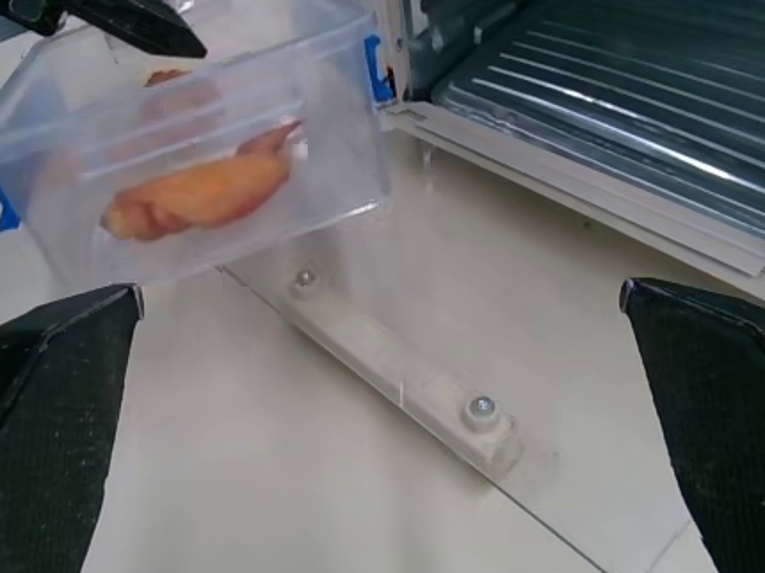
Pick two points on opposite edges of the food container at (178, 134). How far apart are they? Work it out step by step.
Actual size ≈ 15.5 cm
Opposite edges: (0, 200), (369, 64)
Apparent size = √((369 − 0)² + (200 − 64)²) = 393 px
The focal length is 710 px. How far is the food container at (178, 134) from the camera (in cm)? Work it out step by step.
Depth = focal length × actual size ÷ apparent size = 710 × 15.5 ÷ 393 = 28.0 cm
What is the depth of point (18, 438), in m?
0.066
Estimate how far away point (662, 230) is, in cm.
28.7
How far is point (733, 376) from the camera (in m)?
0.076
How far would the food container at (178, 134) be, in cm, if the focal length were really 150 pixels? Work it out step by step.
Depth = focal length × actual size ÷ apparent size = 150 × 15.5 ÷ 393 = 5.9 cm
